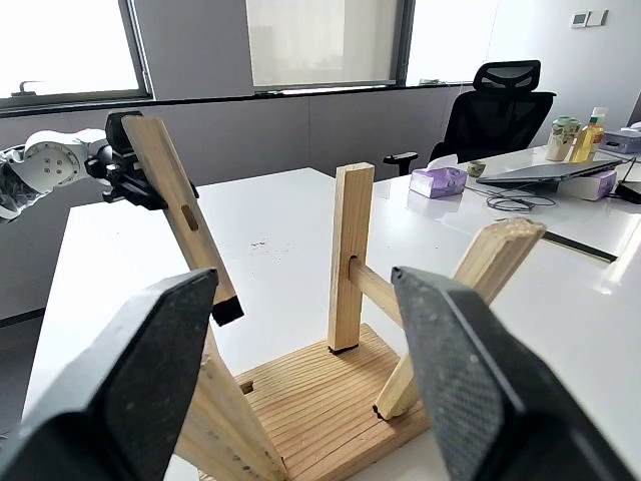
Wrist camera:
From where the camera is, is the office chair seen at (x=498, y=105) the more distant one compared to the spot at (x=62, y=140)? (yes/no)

yes

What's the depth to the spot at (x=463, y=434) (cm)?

6.4

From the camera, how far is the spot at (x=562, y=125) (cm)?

101.9

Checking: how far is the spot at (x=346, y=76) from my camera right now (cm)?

173.2

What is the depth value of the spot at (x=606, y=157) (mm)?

1063

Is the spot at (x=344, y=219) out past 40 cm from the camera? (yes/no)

no

